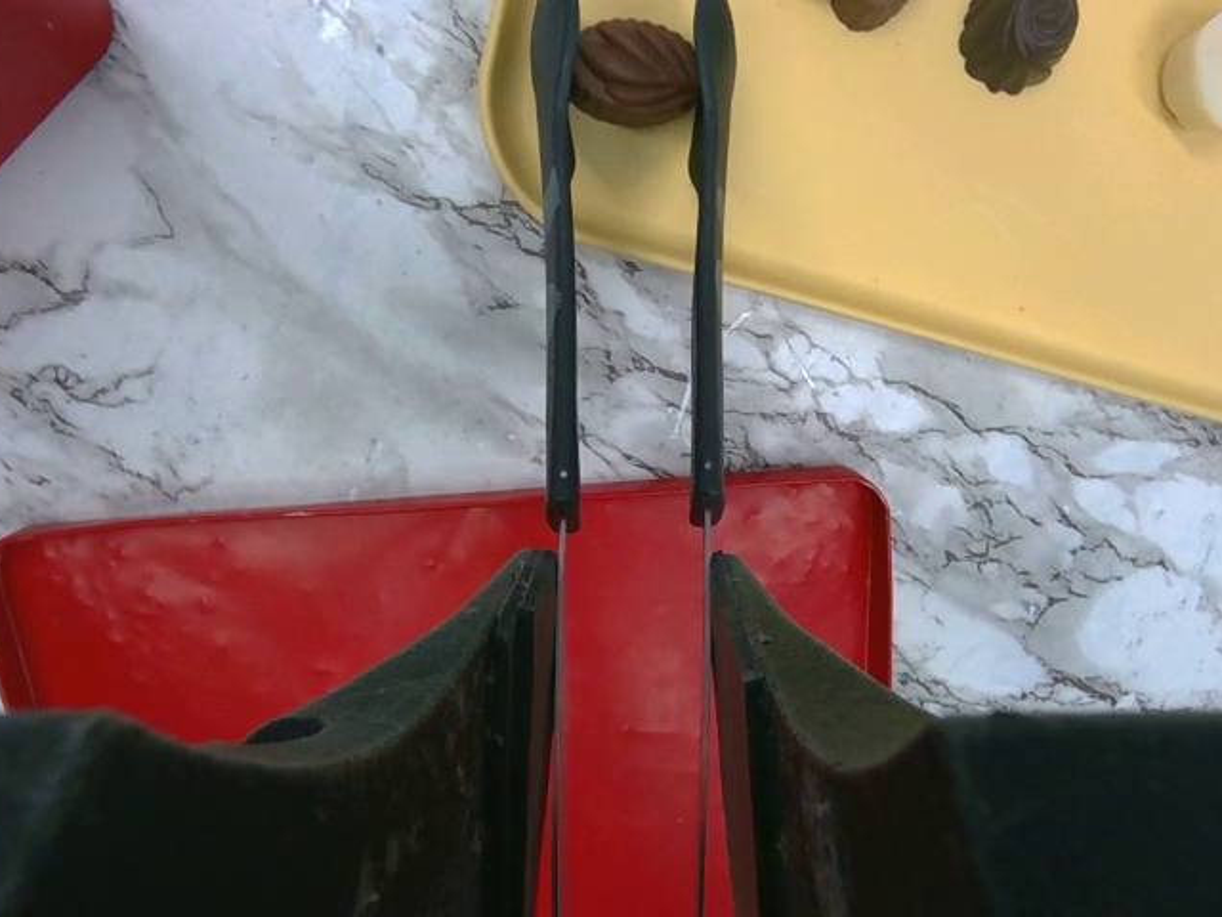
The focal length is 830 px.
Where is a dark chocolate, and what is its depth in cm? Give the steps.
Pixel: (1005, 65)
Endpoints: (959, 47), (1068, 47)
Apparent size = 1068 - 959 = 109 px
Actual size ≈ 2.7 cm
Depth = focal length * actual size / apparent size = 830 * 2.7 / 109 = 20.6 cm
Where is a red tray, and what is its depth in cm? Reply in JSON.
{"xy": [189, 619], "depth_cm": 23.0}
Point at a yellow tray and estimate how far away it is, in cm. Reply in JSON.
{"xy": [1217, 276], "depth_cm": 24.6}
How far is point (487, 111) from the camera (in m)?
0.200
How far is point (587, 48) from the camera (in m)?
0.180
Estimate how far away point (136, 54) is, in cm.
19.5
